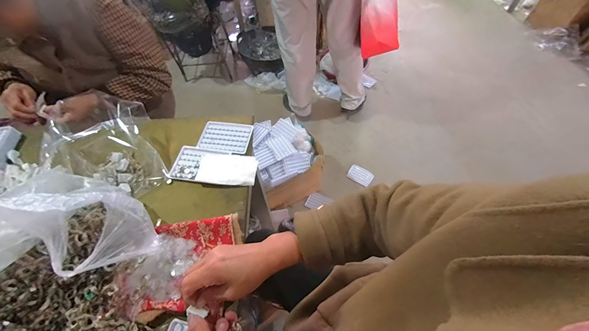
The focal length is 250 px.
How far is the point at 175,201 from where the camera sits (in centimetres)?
55.7

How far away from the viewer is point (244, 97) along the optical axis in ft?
5.033

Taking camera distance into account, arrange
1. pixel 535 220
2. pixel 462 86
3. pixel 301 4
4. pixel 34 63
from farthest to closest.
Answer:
pixel 462 86 → pixel 301 4 → pixel 34 63 → pixel 535 220

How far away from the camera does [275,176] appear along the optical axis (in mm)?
1040

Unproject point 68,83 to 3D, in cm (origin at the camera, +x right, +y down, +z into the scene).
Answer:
(-65.8, -23.9, 73.1)

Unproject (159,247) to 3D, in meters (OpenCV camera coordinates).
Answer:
(-0.249, 0.152, 0.462)

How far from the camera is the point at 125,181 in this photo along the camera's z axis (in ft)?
1.895

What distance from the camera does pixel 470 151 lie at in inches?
51.35

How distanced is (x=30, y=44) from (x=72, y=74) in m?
0.124

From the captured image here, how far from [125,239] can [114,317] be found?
125mm

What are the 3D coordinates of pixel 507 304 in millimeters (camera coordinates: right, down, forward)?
(139, 90, 163)

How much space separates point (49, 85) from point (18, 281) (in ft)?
1.965

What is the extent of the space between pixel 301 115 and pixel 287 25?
1.813ft

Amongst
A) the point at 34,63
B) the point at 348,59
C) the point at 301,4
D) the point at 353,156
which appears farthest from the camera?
the point at 353,156

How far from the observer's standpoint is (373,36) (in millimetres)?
1067

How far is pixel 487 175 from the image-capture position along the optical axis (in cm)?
128.8

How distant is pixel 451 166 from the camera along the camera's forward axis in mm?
1333

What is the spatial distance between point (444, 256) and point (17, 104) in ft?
3.320

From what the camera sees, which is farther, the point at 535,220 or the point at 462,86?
the point at 462,86

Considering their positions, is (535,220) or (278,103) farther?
(278,103)

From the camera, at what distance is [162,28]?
4.749ft

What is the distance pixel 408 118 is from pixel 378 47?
0.605 meters

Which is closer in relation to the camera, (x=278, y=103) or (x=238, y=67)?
(x=278, y=103)
